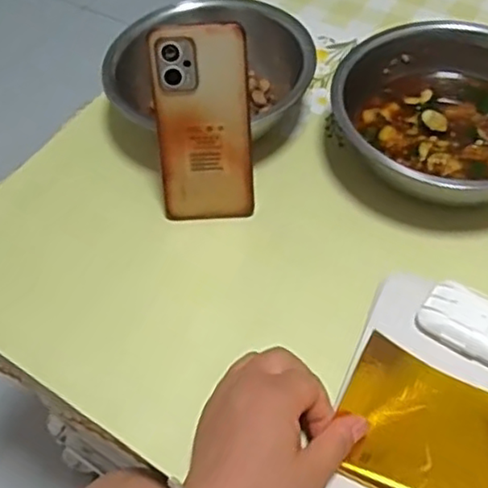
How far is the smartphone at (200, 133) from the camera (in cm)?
52.1
